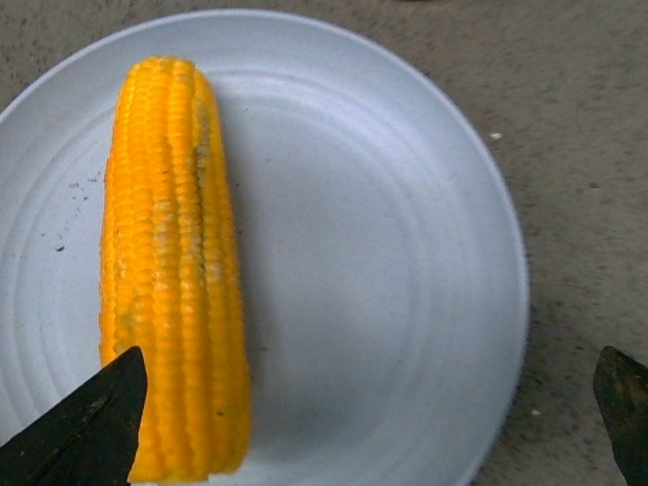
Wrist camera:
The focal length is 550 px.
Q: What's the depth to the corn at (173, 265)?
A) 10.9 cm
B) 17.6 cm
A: B
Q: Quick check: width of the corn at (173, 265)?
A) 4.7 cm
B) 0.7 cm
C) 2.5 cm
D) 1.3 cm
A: A
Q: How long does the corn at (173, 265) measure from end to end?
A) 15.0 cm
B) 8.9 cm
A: A
